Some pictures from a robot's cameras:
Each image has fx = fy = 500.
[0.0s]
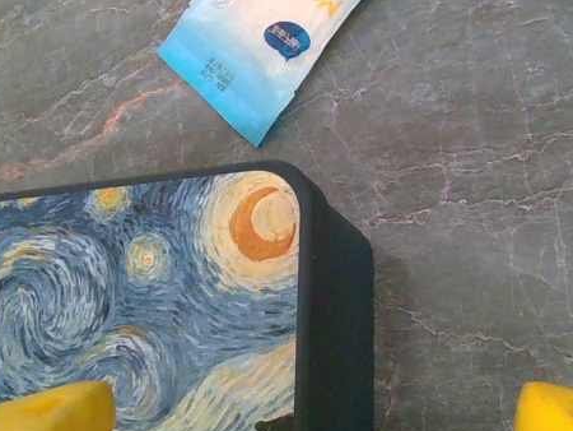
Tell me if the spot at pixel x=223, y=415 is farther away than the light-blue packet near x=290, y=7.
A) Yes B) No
B) No
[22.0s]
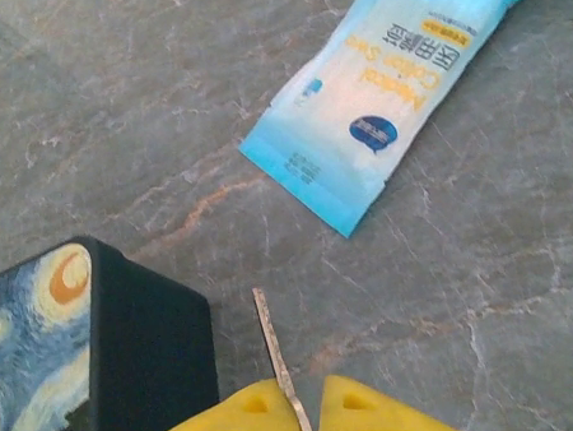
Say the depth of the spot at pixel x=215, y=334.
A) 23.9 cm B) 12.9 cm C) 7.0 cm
A) 23.9 cm
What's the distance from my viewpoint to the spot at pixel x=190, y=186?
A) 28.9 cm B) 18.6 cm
A) 28.9 cm
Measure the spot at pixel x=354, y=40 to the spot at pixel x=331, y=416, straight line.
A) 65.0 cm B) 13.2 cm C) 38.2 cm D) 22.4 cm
D) 22.4 cm
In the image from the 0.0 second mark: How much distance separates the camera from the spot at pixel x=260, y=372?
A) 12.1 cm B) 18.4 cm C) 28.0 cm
A) 12.1 cm
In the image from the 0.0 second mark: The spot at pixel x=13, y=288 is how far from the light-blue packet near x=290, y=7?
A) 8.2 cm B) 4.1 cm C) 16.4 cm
C) 16.4 cm
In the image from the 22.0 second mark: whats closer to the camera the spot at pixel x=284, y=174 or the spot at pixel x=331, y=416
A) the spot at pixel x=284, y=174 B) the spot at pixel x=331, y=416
B) the spot at pixel x=331, y=416
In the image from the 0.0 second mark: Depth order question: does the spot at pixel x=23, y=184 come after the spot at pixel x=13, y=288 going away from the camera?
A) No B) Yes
B) Yes
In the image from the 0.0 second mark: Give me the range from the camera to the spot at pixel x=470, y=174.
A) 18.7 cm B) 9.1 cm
A) 18.7 cm
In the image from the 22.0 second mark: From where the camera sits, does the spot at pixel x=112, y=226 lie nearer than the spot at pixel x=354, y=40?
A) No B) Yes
A) No
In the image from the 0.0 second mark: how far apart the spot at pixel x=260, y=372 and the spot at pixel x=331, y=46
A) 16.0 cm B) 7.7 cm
A) 16.0 cm
